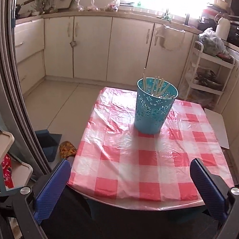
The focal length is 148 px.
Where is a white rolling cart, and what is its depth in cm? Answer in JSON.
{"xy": [209, 77], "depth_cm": 115.1}
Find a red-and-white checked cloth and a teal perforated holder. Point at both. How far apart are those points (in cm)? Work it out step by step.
Red-and-white checked cloth: at (144, 168), depth ≈ 39.4 cm
Teal perforated holder: at (155, 105), depth ≈ 41.6 cm
Gap across the image ≈ 17.7 cm
Depth gap = 41.6 - 39.4 = 2.2 cm
Straight-line distance = √(gap across the image² + depth gap²) = √(17.7² + 2.2²) = 17.8 cm
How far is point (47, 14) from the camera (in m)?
1.017
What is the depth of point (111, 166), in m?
0.381
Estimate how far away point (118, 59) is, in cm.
132.6
